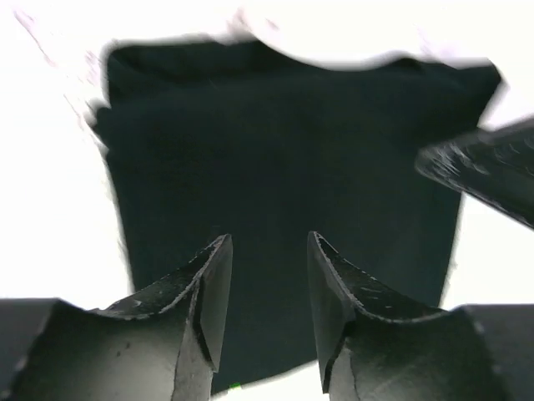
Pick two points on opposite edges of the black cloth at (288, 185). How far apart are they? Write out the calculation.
True size ~ 23.8 cm
Endpoints: (269, 376), (301, 64)
Apparent size = sqrt((301 - 269)**2 + (376 - 64)**2) = 314 px
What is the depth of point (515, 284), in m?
0.38
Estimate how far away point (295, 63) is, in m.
0.22
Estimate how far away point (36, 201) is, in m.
0.18
